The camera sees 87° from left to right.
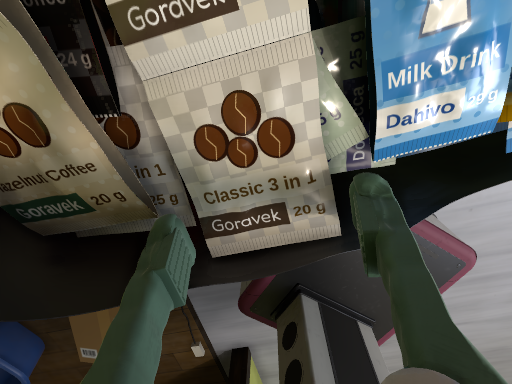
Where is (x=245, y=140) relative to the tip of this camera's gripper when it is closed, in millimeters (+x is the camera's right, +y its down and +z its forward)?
(-10, -38, -11)

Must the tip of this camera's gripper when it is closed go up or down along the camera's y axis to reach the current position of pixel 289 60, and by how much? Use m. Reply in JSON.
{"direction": "up", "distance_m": 0.069}

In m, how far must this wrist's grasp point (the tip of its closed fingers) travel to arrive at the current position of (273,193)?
0.014

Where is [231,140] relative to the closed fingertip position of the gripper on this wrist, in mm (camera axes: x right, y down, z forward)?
(-17, -38, -11)

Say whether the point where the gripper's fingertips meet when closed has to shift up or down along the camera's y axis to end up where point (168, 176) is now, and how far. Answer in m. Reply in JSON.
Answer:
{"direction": "up", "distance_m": 0.022}

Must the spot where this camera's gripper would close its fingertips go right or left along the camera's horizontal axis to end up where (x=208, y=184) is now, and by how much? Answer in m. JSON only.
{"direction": "left", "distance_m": 0.029}

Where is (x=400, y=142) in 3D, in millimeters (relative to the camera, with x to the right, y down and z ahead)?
(68, -23, 127)

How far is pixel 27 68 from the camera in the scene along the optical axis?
0.311 feet

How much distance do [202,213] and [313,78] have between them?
0.086m

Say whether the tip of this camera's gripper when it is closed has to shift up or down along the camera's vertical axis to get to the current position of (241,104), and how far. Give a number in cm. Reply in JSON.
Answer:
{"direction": "up", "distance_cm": 5.3}

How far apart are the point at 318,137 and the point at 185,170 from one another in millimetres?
67

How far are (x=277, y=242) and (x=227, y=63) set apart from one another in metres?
0.095

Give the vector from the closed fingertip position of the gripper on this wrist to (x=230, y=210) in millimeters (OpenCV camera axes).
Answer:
(-19, -4, 8)

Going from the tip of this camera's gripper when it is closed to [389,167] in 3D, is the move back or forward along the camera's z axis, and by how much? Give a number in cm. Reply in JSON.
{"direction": "forward", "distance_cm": 6.1}

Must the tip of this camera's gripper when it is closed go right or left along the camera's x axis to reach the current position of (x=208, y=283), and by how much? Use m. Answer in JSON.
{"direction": "left", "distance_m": 0.030}

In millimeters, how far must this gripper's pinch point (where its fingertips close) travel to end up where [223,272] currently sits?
41

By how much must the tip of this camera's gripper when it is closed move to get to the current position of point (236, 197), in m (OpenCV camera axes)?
(-0.015, -0.011, 0.004)

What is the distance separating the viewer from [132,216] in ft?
0.469

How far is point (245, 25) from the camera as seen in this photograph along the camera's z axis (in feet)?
0.347

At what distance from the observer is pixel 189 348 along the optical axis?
1.073 metres
